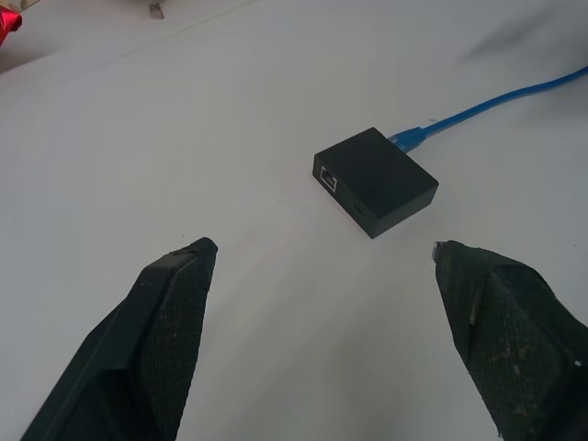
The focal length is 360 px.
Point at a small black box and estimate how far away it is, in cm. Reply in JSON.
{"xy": [374, 181], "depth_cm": 19.8}
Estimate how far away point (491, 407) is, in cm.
7.3
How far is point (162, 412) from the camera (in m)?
0.065
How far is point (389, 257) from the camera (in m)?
0.190
